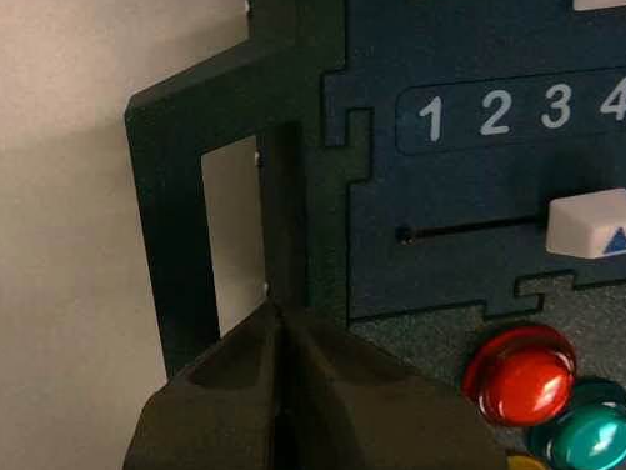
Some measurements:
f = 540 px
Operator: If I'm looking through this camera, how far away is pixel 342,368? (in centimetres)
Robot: 9.6 centimetres
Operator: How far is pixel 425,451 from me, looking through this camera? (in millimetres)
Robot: 73 millimetres
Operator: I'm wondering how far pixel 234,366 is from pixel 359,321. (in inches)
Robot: 2.2 inches
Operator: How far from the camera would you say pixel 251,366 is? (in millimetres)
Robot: 96 millimetres
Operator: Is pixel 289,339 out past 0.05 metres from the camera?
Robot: Yes
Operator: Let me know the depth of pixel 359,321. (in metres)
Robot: 0.144 metres
